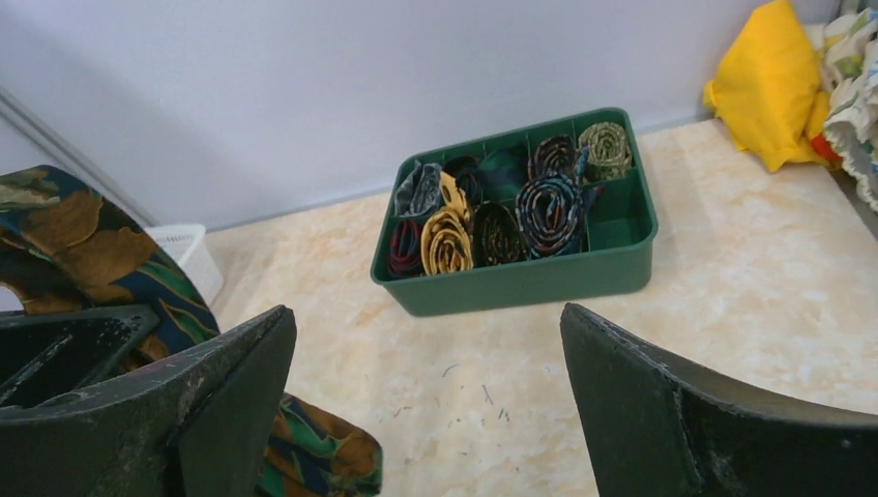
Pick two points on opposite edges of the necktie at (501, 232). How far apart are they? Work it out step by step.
Actual span ≈ 5.0 cm
Edge pixels: (473, 236), (519, 230)
Span in pixels = √((519 - 473)² + (236 - 230)²) = 46 px
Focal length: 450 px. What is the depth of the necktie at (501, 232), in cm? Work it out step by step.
Distance = focal length × actual span / span in pixels = 450 × 5.0 / 46 = 48.9 cm
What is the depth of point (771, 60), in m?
0.49
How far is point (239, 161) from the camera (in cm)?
79.9
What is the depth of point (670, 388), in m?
0.08
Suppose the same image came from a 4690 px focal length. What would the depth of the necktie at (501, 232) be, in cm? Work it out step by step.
Distance = focal length × actual span / span in pixels = 4690 × 5.0 / 46 = 509.8 cm
